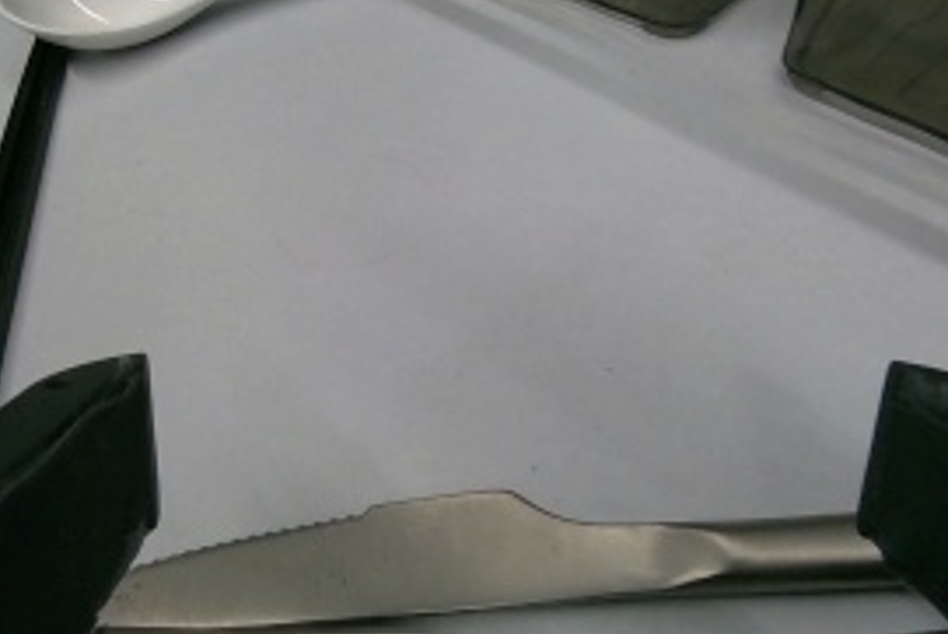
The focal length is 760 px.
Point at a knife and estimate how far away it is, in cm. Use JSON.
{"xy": [470, 551], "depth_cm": 12.8}
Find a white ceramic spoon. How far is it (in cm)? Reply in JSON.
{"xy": [92, 12], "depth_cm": 24.3}
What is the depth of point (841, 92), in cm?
18.2
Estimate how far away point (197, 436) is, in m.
0.15
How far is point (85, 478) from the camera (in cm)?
7.3
